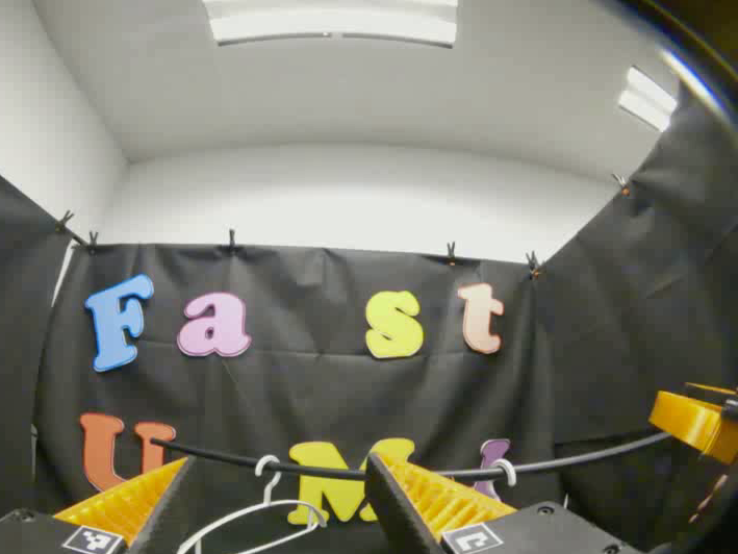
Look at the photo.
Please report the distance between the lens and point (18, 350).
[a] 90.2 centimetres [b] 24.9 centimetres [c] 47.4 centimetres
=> [c]
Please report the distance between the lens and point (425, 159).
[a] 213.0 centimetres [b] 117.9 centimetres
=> [a]
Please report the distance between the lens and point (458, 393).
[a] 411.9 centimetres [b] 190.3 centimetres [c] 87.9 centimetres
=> [c]
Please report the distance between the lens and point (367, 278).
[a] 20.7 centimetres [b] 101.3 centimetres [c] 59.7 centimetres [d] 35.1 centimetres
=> [b]
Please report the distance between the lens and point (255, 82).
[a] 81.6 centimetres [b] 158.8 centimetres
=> [b]
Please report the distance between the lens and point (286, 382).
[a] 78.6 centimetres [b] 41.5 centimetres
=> [a]
